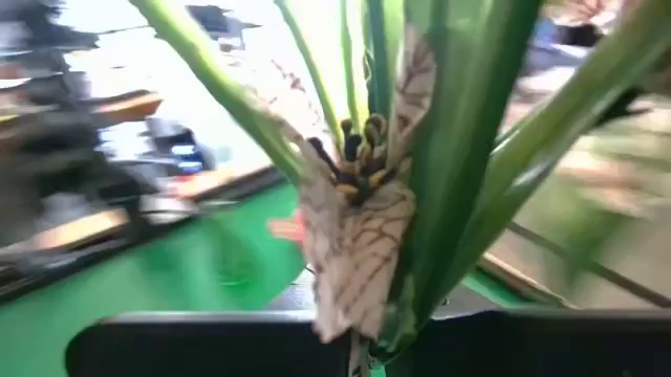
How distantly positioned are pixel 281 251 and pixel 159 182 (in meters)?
0.277

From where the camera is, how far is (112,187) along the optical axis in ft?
1.827

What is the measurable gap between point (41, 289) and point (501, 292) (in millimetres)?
685

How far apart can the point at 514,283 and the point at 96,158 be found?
61.5 centimetres

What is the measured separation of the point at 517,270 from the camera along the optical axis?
17.81 inches

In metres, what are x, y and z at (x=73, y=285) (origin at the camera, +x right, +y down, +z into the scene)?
(-0.413, 0.159, 0.534)

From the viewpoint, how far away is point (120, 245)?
0.590 metres

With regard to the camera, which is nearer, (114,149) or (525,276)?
(525,276)

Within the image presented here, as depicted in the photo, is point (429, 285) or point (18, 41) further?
point (18, 41)

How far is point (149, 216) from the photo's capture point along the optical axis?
0.615 metres

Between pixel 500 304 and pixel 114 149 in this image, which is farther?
pixel 114 149

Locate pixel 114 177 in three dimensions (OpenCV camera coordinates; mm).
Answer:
(-356, -13, 547)

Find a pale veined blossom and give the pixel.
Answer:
[356,241]

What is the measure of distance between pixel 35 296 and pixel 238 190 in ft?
1.188

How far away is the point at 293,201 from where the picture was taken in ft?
2.206

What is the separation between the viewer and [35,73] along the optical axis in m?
0.460

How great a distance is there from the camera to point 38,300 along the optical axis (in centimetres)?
51.5

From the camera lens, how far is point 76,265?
556 mm
